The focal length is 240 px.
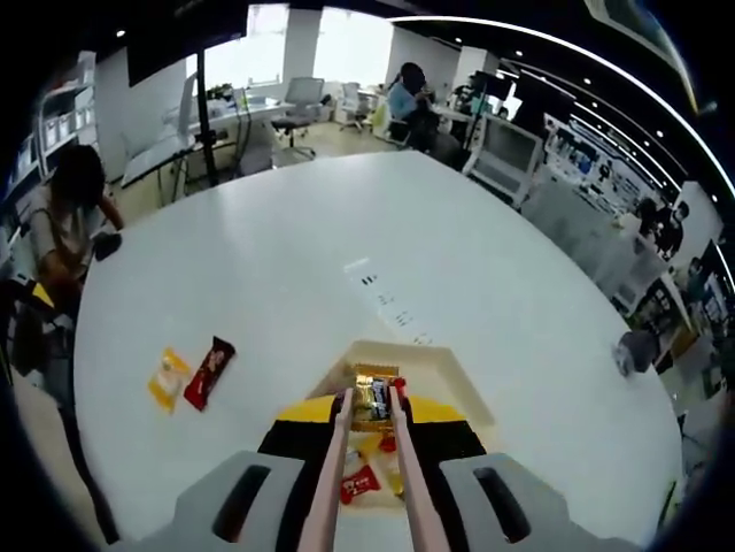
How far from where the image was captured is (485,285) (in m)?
0.410

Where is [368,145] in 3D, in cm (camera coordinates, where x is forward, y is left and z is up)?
(302.8, 5.8, 194.6)

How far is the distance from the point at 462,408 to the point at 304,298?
25.8 cm

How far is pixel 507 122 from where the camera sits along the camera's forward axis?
1.125m

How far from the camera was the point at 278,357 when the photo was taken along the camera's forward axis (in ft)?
0.902

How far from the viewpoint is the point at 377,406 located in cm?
12.3

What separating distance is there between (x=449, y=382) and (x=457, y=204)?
494mm

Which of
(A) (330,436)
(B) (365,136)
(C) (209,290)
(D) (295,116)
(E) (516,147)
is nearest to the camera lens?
(A) (330,436)

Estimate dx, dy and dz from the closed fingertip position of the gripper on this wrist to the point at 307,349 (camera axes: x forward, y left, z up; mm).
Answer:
(161, 93, -26)

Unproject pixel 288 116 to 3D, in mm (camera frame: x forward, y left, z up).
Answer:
(2039, 893, 1787)

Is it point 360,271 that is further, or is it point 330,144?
point 330,144

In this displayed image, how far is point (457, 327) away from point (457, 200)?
42.0 centimetres

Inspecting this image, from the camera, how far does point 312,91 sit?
2.007m

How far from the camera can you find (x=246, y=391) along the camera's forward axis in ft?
0.779

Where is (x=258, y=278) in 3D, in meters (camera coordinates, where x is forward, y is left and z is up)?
(0.349, 0.176, 0.007)

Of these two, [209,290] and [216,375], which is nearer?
[216,375]

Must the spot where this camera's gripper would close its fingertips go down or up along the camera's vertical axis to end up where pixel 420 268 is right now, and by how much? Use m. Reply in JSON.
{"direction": "up", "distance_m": 0.081}

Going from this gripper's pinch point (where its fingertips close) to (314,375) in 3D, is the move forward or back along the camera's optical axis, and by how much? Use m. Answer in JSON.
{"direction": "forward", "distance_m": 0.140}

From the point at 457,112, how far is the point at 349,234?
396.1 centimetres

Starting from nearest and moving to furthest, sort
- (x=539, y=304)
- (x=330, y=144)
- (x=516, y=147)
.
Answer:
(x=539, y=304), (x=516, y=147), (x=330, y=144)

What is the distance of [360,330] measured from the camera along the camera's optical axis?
31.8 centimetres

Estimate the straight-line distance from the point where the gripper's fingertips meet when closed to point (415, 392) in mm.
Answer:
158

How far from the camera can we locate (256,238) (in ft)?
1.333

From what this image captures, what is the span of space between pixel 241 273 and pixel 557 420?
21.85 inches

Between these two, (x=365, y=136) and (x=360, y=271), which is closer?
(x=360, y=271)

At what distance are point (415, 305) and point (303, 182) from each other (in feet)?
1.418

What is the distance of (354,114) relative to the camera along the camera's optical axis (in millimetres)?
3417
